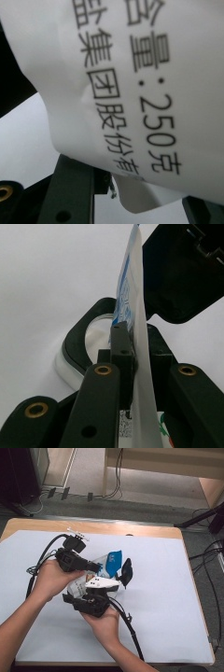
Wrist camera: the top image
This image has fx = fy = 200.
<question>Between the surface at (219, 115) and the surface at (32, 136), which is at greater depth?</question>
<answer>the surface at (32, 136)</answer>
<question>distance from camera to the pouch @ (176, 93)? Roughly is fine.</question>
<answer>The depth is 5 centimetres.</answer>
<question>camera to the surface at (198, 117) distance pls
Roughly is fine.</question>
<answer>I'd estimate 5 centimetres.</answer>
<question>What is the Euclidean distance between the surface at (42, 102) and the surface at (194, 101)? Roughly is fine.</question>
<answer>Just about 35 centimetres.</answer>
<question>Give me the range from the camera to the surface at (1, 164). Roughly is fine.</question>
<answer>That's 28 centimetres.</answer>
